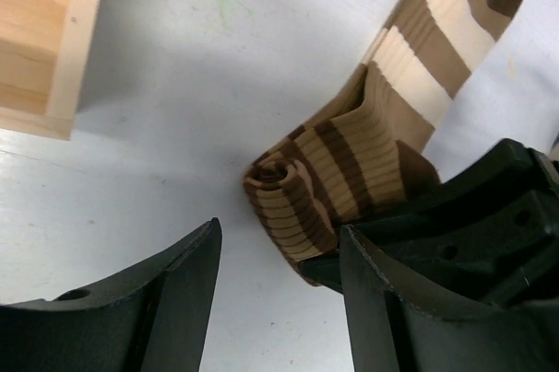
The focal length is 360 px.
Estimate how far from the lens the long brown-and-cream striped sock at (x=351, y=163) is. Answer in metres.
Roughly 0.205 meters.

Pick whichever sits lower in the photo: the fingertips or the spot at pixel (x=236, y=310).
The spot at pixel (x=236, y=310).

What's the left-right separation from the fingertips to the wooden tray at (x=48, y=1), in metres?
Left 0.081 meters.

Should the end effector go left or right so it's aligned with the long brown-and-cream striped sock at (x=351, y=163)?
Right.

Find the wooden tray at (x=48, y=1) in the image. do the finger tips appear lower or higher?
Lower.

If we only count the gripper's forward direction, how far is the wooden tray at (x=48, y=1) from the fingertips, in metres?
Roughly 0.049 meters.

